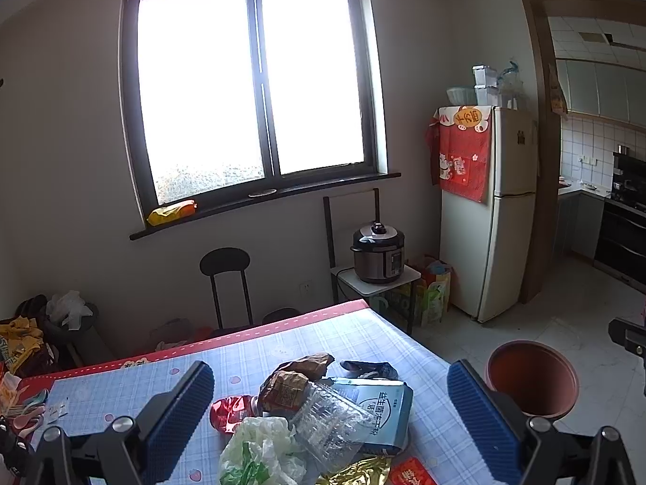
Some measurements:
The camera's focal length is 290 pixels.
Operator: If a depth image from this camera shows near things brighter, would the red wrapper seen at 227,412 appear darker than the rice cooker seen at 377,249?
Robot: No
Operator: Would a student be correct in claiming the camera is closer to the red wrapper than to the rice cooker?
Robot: Yes
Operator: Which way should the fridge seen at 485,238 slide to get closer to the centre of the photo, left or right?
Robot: Left
